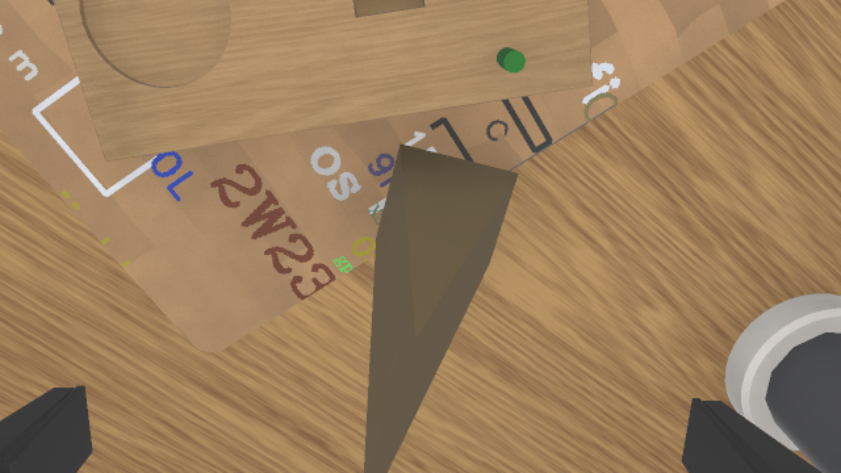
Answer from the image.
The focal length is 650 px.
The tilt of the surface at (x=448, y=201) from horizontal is 90°.
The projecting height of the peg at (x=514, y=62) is 1.6 centimeters.
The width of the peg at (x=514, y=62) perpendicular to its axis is 0.8 centimeters.
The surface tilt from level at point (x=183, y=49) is 0°.
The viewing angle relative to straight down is 20°.
